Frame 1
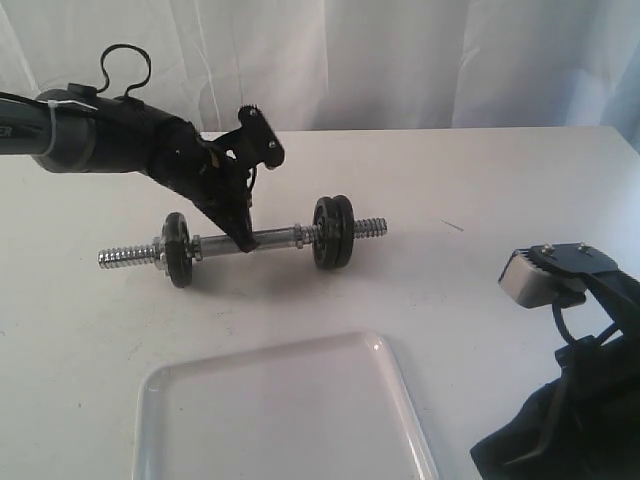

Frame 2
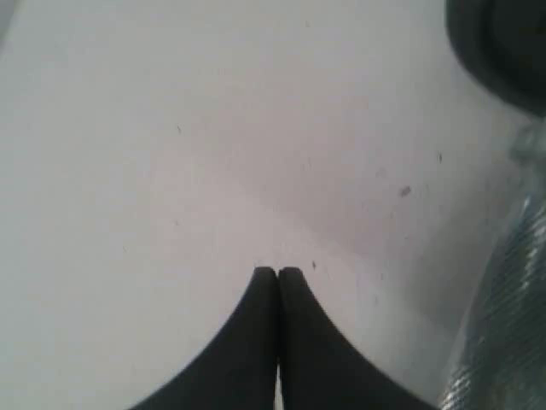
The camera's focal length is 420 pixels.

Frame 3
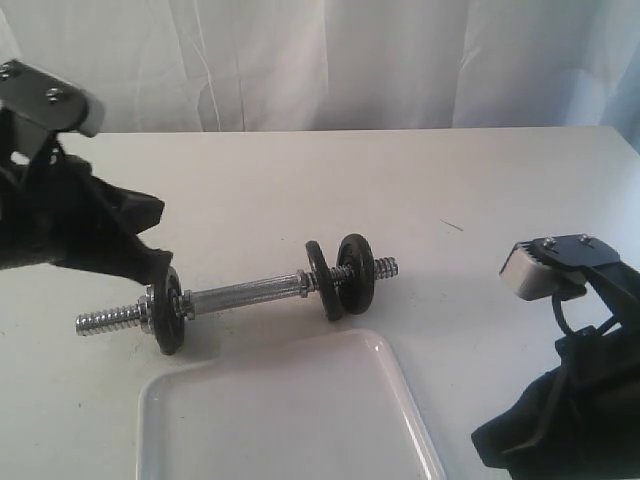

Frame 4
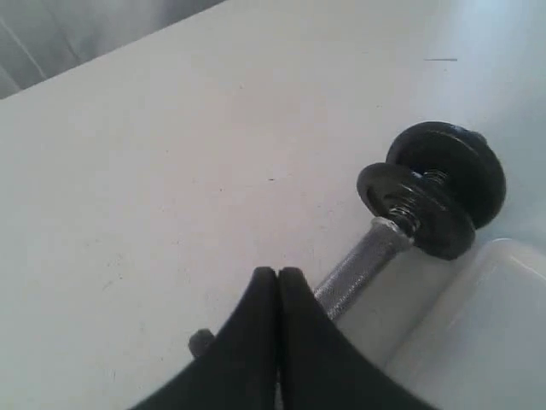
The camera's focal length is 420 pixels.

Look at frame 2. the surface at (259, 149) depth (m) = 0.20
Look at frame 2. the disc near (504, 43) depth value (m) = 0.16
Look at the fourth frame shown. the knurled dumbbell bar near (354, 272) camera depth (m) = 0.29
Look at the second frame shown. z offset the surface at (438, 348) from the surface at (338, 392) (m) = 0.09
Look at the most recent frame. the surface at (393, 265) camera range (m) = 0.33
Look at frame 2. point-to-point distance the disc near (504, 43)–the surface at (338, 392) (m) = 0.15
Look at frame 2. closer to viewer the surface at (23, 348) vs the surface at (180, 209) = surface at (180, 209)
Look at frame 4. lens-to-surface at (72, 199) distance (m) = 0.40
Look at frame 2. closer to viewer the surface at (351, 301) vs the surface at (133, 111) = surface at (351, 301)
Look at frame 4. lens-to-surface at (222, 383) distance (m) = 0.07
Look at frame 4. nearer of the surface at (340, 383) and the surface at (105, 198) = surface at (340, 383)
